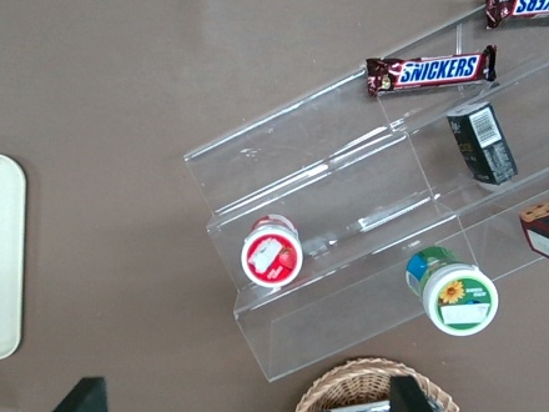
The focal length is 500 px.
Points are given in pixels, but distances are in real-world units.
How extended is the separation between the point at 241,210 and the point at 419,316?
24.7 centimetres

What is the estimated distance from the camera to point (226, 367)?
2.034 feet

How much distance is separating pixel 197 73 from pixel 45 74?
0.566 feet

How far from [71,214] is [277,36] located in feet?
1.045

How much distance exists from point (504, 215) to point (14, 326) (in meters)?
0.599

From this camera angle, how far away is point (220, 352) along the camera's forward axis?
617mm

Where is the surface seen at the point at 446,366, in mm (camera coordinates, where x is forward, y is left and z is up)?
(611, -213, -200)

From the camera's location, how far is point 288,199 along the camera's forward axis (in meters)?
0.577

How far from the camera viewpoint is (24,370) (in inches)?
24.87

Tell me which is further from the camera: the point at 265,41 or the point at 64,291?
the point at 64,291

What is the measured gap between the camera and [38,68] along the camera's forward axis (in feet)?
1.870

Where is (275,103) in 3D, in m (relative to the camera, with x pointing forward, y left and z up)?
(0.565, -0.001, 0.117)

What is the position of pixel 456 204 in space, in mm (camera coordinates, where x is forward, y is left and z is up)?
(554, -204, 2)

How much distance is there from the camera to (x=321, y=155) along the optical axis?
571mm

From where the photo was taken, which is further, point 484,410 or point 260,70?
point 484,410

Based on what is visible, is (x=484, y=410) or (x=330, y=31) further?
(x=484, y=410)

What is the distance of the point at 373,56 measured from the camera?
0.553 m

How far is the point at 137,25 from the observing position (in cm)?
55.8

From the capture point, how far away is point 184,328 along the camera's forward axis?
61.5cm

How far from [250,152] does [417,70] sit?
0.662ft

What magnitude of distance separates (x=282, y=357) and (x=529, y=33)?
0.440 m
